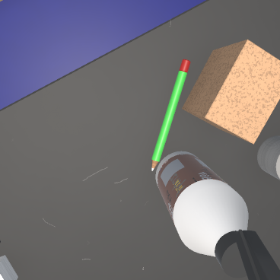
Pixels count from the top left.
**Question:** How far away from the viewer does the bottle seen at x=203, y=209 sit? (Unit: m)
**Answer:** approx. 0.223 m

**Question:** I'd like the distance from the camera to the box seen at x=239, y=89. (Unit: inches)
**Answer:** approx. 10.1 in

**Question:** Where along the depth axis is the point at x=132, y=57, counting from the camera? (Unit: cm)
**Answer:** approx. 32.8 cm

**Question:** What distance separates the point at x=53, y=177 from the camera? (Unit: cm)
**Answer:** approx. 34.9 cm

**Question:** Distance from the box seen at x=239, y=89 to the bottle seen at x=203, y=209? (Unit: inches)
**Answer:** approx. 4.7 in

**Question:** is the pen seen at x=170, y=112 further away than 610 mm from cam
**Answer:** no

